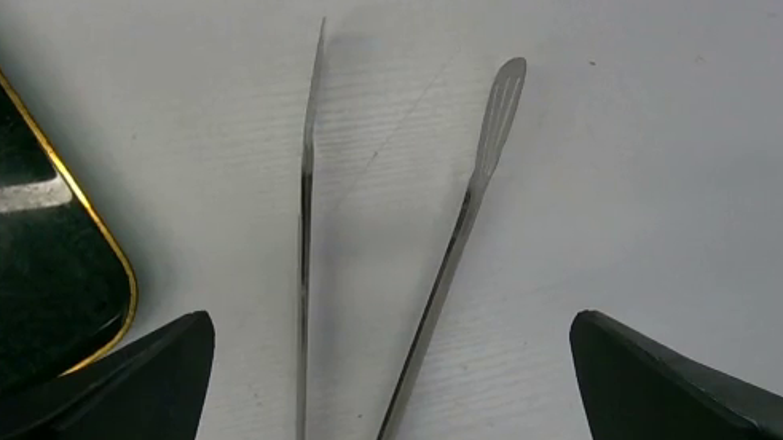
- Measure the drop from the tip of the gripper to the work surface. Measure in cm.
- 15.1 cm
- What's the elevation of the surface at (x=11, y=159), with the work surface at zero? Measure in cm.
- 0.0 cm
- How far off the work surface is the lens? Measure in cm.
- 29.9 cm
